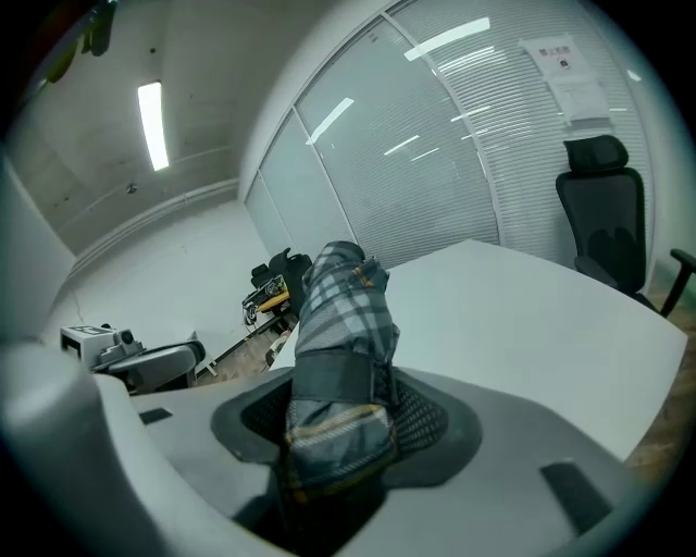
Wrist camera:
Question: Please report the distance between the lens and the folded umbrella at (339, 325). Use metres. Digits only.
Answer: 0.087

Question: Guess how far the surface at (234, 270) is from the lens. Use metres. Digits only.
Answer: 2.512

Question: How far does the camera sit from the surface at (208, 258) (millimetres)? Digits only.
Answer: 2233

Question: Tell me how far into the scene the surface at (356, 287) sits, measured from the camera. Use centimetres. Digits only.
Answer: 10.7

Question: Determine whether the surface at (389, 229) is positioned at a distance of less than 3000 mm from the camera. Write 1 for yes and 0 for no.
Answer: 1

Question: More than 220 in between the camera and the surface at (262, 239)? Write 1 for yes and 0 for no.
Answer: 0

